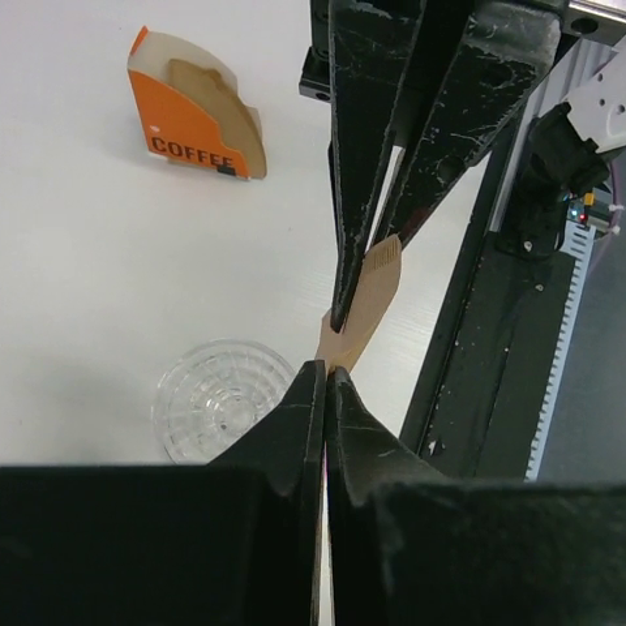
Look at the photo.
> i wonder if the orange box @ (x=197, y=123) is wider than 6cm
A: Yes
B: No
A
